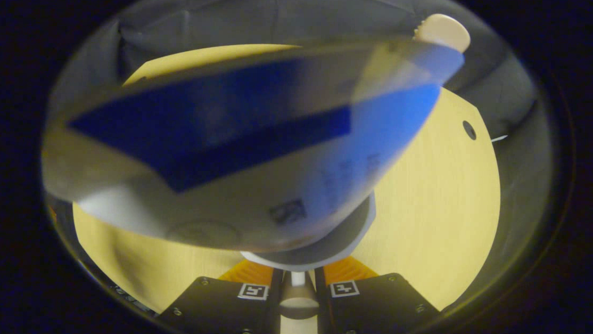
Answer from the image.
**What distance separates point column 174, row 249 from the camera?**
15 centimeters

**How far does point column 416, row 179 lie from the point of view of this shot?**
19 centimeters

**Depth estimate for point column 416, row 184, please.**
19 centimeters

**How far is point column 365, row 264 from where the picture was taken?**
16 centimeters

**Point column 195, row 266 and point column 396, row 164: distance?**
29 centimeters

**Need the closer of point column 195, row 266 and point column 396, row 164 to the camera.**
point column 195, row 266

